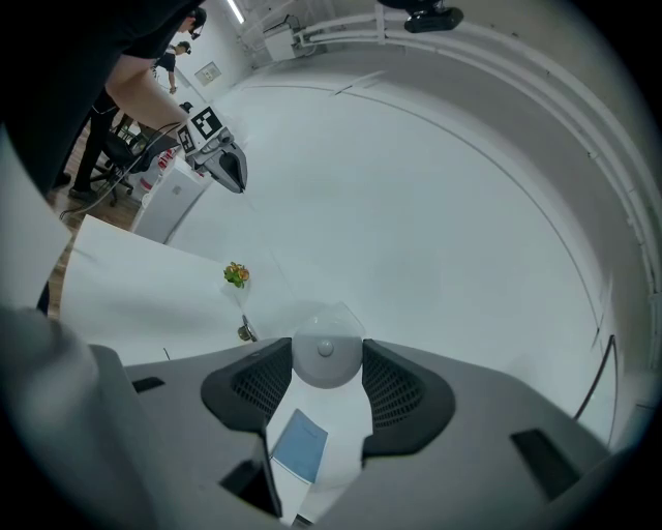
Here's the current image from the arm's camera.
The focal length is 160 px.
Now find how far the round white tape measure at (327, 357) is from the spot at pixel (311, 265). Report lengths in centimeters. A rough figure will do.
51
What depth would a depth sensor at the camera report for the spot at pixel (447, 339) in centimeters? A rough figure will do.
44
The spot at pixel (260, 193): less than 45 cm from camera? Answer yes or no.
no
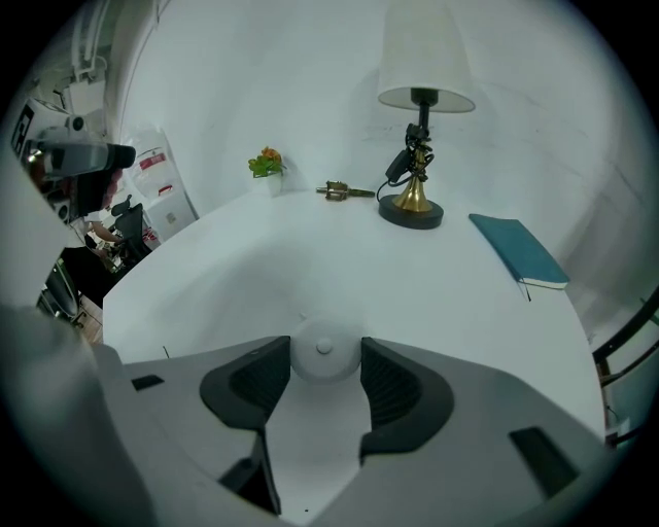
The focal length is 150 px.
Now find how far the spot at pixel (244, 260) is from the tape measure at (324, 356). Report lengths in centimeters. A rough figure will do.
20
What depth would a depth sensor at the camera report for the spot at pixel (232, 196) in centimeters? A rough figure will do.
63
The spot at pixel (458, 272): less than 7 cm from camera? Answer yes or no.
no
